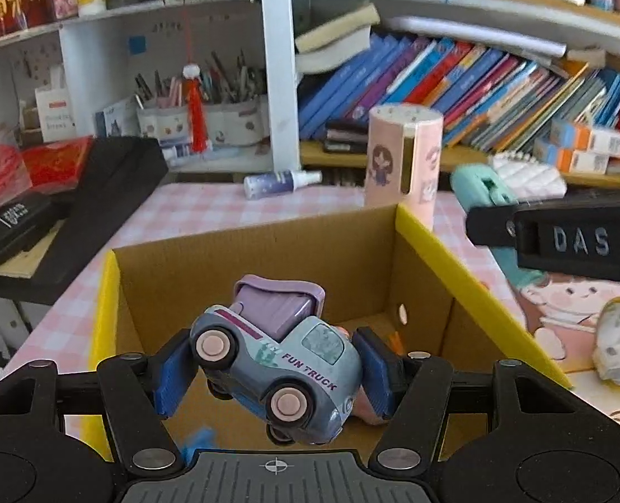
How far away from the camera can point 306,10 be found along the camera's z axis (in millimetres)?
733

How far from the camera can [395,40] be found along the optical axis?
0.601 metres

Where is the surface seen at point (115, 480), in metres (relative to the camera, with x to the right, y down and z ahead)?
(-0.030, 0.037, 0.054)

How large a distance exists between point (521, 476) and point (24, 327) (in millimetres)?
1316

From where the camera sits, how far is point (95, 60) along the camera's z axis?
2.299 feet

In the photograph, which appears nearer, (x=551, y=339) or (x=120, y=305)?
(x=120, y=305)

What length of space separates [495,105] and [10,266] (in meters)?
0.779

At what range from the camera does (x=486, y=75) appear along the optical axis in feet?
1.989

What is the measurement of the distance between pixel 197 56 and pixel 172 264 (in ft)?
2.245

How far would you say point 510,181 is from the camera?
1.790 ft

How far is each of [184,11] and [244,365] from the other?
0.897m

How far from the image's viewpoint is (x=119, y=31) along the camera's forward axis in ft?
2.516

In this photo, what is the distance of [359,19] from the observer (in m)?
0.566

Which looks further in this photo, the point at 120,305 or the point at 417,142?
the point at 417,142

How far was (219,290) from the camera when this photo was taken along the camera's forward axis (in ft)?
1.082

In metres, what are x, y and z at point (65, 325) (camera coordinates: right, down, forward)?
(-0.252, 0.080, 0.377)

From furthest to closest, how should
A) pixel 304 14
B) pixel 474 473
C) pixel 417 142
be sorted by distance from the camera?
pixel 304 14, pixel 417 142, pixel 474 473

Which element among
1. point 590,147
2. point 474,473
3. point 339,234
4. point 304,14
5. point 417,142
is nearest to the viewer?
point 474,473

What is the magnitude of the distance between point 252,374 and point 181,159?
2.221 ft

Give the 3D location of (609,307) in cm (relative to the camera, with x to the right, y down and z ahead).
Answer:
(28.2, 5.4, 31.6)

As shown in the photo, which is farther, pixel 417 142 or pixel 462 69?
pixel 462 69

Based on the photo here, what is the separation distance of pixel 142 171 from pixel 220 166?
0.478ft

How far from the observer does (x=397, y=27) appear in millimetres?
581
